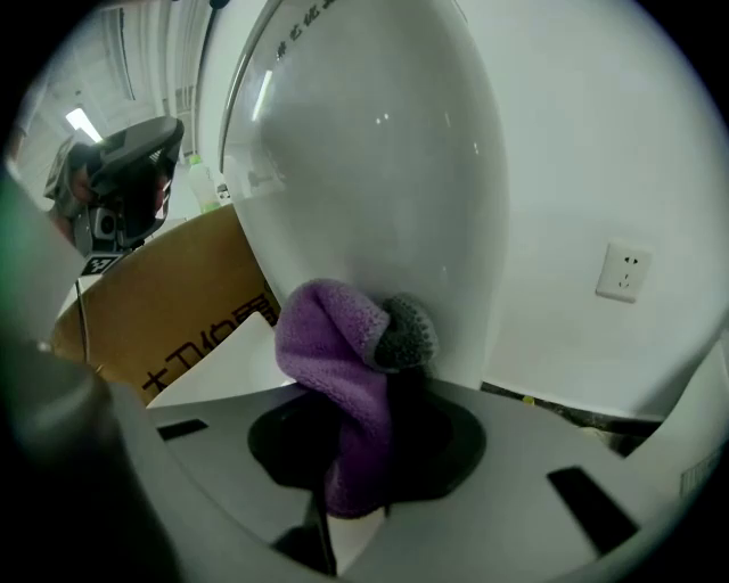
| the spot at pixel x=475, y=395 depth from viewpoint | 66mm |
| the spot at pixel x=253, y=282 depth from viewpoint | 322mm |
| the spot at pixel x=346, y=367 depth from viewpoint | 87mm |
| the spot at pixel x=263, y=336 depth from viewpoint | 292mm |
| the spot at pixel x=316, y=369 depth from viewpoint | 83mm |
